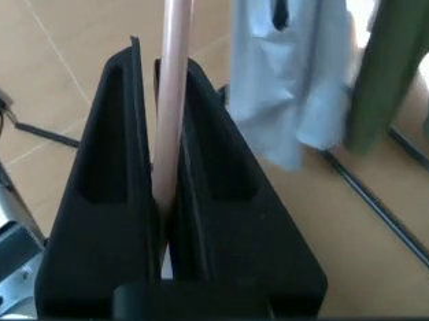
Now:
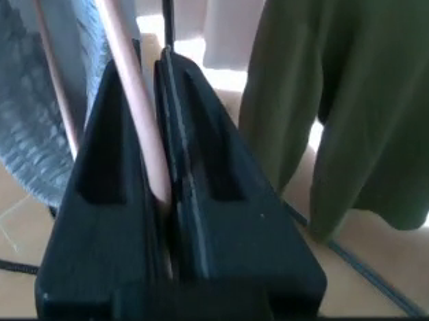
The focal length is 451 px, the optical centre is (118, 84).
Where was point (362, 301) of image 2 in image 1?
out of view
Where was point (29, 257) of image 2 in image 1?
hidden
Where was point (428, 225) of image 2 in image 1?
out of view
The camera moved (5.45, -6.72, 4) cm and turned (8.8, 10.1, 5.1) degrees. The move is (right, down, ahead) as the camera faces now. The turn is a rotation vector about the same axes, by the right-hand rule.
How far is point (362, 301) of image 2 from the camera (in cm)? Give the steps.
In image 1: out of view, so can't triangulate
Depth by eye ≈ 89.6 cm
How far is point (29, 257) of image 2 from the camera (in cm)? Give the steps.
In image 1: hidden, so can't triangulate
Depth by eye ≈ 114.1 cm
